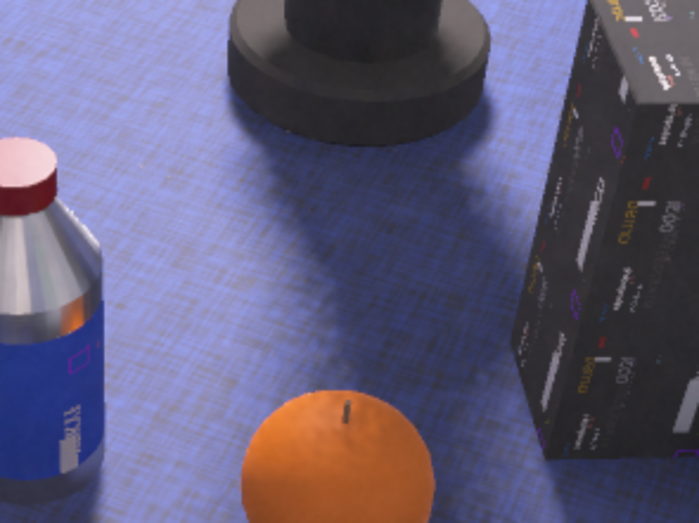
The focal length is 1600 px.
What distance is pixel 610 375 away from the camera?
0.658m

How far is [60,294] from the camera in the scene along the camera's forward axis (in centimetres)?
57.8

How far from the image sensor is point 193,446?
673 mm

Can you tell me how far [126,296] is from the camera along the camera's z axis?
744 mm

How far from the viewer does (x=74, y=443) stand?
0.628 metres

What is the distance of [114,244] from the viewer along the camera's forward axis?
0.773 meters

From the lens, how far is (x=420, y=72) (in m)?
0.850

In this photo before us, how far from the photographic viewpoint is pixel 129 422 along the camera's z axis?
0.680m
